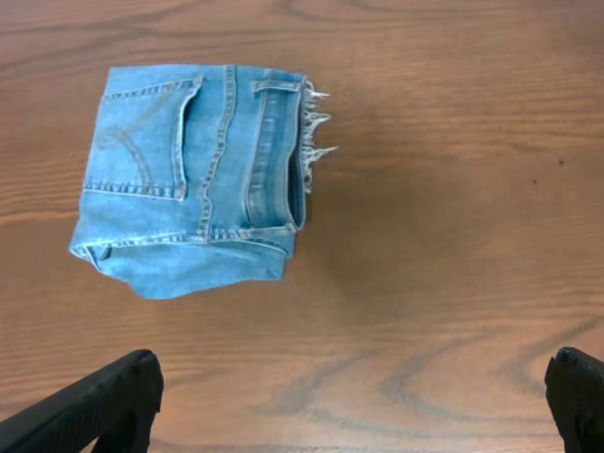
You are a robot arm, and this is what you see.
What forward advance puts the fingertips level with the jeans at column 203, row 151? roughly 315 millimetres
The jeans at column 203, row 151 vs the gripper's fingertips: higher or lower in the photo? higher
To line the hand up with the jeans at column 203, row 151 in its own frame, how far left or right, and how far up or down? 147 millimetres left, 36 millimetres down
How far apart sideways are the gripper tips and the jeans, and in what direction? 147 millimetres left
